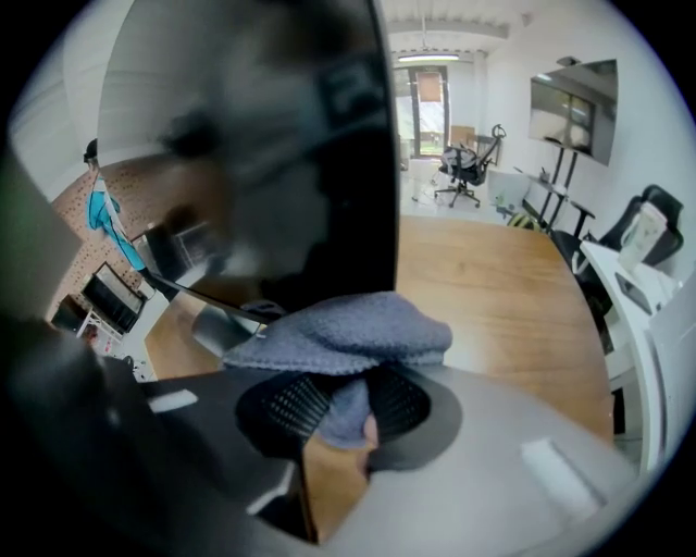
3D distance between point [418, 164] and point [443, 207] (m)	2.5
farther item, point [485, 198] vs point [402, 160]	point [402, 160]
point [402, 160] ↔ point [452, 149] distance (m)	2.2
